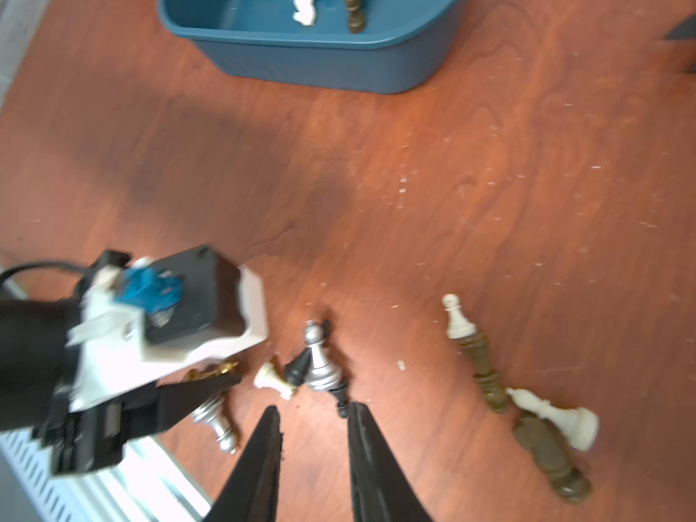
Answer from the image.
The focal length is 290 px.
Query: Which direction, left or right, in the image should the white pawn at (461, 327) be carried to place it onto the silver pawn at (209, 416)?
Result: left
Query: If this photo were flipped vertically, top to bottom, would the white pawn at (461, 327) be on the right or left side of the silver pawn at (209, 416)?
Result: right
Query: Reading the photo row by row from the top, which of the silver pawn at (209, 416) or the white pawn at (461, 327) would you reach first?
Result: the white pawn
